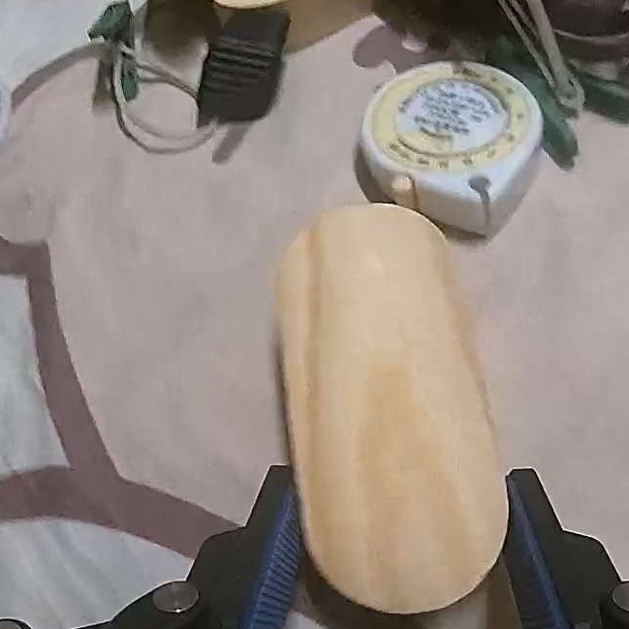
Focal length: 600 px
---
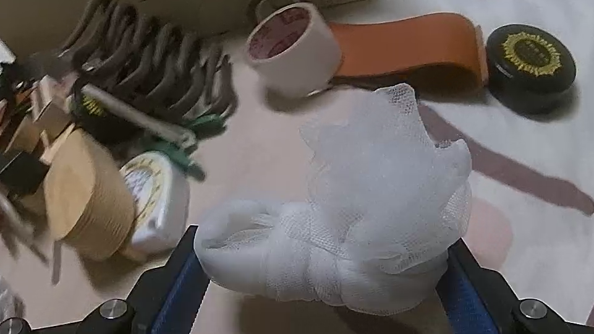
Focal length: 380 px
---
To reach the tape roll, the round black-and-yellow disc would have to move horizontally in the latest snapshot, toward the left.
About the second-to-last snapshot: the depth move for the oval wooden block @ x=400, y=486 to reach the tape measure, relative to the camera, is farther
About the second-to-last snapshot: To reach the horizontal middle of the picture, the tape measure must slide left.
